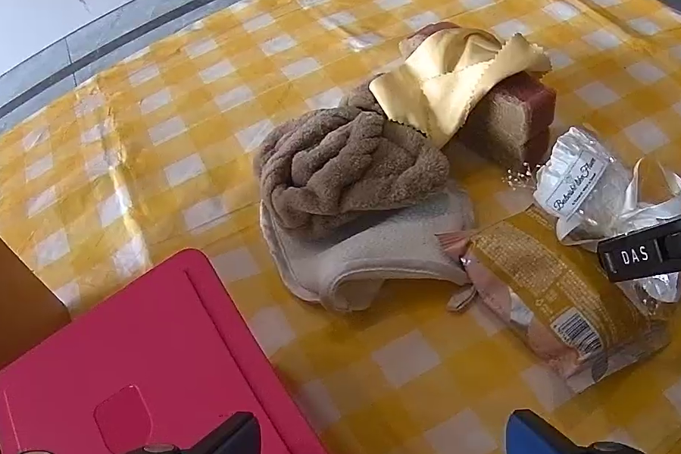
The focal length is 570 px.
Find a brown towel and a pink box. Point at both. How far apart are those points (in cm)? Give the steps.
Brown towel: at (351, 168), depth ≈ 31.2 cm
Pink box: at (154, 365), depth ≈ 19.4 cm
Offset in the image plane ≈ 11.5 cm
Depth offset = 31.2 − 19.4 = 11.8 cm
Total distance = √(offset in the image plane² + depth offset²) = √(11.5² + 11.8²) = 16.5 cm
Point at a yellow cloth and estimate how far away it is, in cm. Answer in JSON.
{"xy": [457, 77], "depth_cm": 32.9}
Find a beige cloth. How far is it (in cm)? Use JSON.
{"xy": [373, 252], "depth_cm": 30.7}
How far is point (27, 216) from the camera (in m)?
0.401
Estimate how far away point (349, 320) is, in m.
0.326
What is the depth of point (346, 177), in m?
0.312
